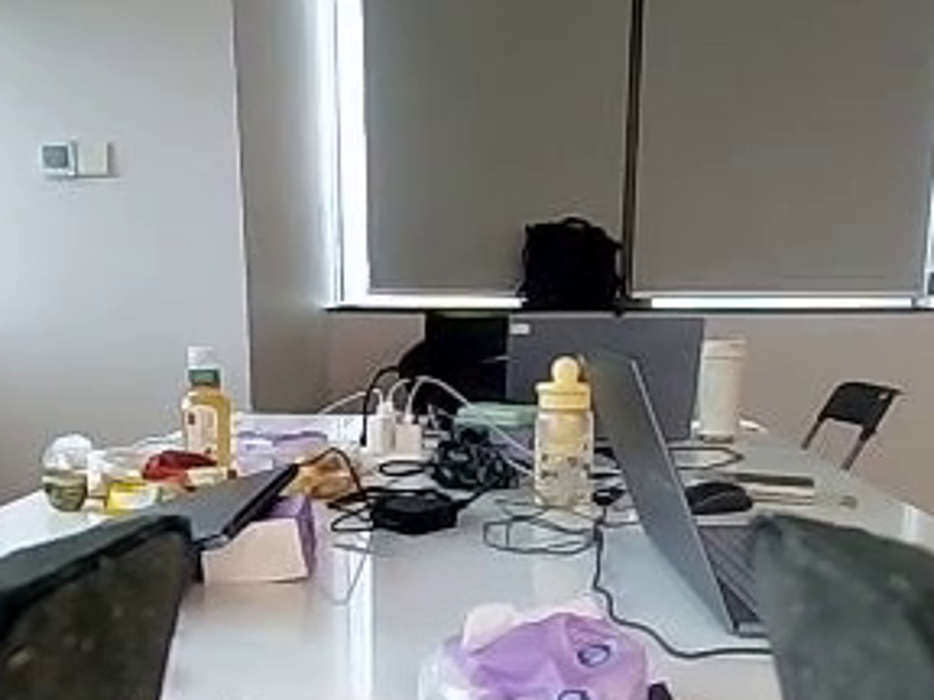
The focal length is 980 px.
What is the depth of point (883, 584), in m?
0.076
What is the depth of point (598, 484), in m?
1.303
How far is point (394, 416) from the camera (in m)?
1.439
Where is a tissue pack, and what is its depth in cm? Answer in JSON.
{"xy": [543, 682], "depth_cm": 57.1}
